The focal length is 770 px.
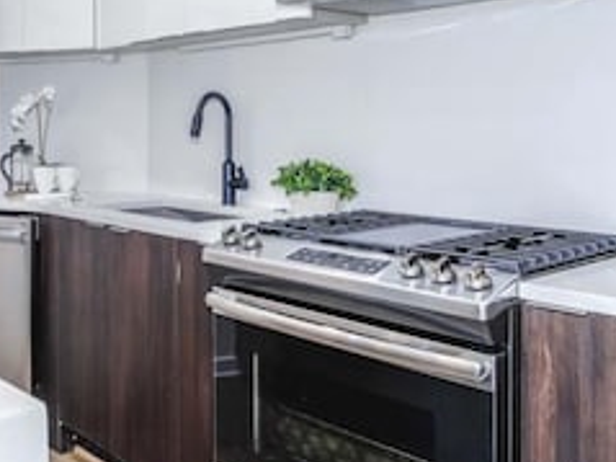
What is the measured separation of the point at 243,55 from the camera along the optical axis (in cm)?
274

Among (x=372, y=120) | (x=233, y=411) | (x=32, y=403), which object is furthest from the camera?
(x=372, y=120)

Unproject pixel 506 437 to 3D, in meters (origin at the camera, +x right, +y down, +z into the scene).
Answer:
(0.35, 0.37, 1.60)

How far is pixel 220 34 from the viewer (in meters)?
2.51

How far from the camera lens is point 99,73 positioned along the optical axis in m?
3.14

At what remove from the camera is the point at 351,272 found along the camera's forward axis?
1.70 m

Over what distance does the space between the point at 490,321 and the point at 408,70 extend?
104 cm

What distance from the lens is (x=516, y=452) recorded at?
1617 mm

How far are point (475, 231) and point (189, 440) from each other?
3.28 feet

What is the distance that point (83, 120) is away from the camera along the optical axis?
10.5 ft

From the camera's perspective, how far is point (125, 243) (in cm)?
241

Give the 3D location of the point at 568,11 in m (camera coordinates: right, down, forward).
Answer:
(0.63, -0.56, 2.06)

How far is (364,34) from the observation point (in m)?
2.42

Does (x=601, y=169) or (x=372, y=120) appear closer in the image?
(x=601, y=169)

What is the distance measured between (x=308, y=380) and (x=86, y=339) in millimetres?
1034

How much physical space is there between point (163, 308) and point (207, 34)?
35.5 inches

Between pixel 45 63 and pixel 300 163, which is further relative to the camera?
pixel 45 63

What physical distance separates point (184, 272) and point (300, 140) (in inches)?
25.7

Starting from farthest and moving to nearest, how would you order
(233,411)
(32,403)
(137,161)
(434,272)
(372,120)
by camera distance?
1. (137,161)
2. (372,120)
3. (233,411)
4. (434,272)
5. (32,403)

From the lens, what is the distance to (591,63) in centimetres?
204

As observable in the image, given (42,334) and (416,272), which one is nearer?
(416,272)

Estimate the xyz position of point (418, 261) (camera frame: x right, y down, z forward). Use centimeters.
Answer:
(21, 6, 167)

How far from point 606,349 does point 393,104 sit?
1096 mm
